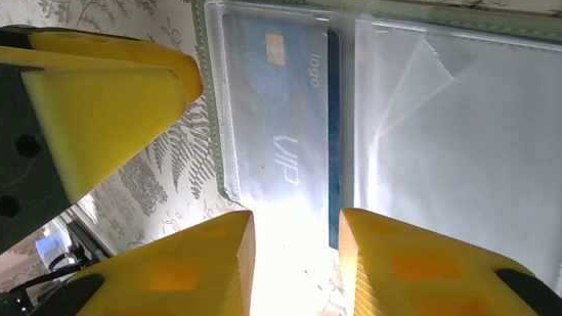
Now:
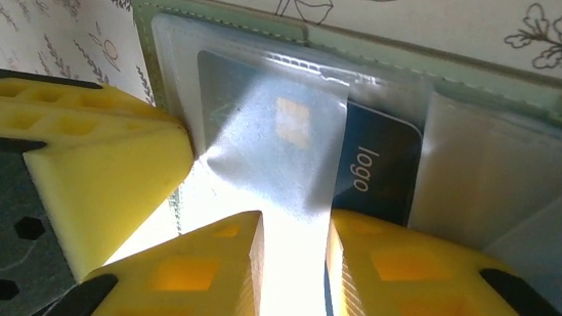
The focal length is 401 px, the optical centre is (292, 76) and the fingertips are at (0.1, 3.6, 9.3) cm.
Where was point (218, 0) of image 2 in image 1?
out of view
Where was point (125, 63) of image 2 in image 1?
[186, 45]
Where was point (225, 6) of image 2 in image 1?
out of view
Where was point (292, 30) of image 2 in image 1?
out of view
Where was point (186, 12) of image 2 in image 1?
out of view
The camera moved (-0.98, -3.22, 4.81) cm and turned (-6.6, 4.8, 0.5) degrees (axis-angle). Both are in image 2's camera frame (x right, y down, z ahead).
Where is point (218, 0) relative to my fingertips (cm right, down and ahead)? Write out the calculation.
Same point in image 1: out of view, so can't triangulate
Estimated depth ≈ 9.6 cm
Right of the camera = (x − centre x) × depth / focal length = (218 − 292) × 9.6 / 401 = -1.8 cm
Down from the camera = (y − centre y) × depth / focal length = (0 − 76) × 9.6 / 401 = -1.8 cm
From the fingertips = (right, down, depth) − fingertips = (-1.8, -1.8, 9.6) − (0.1, 3.6, 9.3) = (-1.9, -5.4, 0.3) cm
Between the fingers? no
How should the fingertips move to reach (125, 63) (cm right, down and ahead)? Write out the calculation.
Same point in image 1: (186, 45)
Lens distortion: small
Without the rotation = (186, 45) rotated by (6.6, -4.8, -0.5) degrees = (147, -2)
Parallax in y = -2 − 63 = -65 px
Pixels from centre = -2 − 76 = -78 px
Depth = (focal length × move down − pixels from centre × move ahead) / parallax = (401 × (-3.22) − (-78) × 4.81) / (-65) = (-1291.22 − (-375.18)) / (-65) = -916.04 / (-65) = 14.1 cm
Right of the camera = (x − centre x) × depth / focal length = (125 − 292) × 14.1 / 401 = -5.9 cm
Down from the camera = (y − centre y) × depth / focal length = (63 − 76) × 14.1 / 401 = -0.5 cm
From the fingertips = (right, down, depth) − fingertips = (-5.9, -0.5, 14.1) − (0.1, 3.6, 9.3) = (-6.0, -4.1, 4.8) cm
Between the fingers? no
